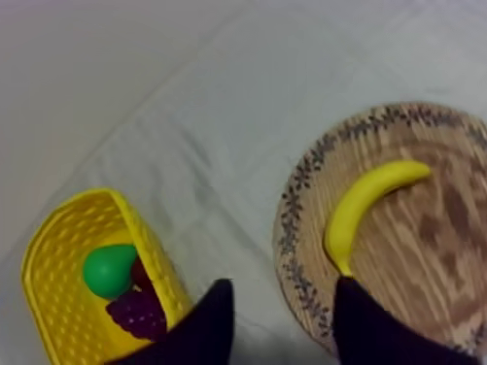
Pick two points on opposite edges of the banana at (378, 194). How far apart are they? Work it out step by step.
Real size ~ 14.6 cm
Opposite edges: (329, 259), (405, 160)
Size in the image = sqrt((405 - 329)**2 + (259 - 160)**2) = 125 px
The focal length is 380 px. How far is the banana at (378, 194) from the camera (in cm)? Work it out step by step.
Depth = focal length * real size / size in the image = 380 * 14.6 / 125 = 44.4 cm
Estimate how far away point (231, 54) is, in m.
0.56
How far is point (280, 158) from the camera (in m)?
0.49
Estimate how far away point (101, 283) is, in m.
0.43
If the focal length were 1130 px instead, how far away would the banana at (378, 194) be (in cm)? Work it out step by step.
Depth = focal length * real size / size in the image = 1130 * 14.6 / 125 = 132.0 cm
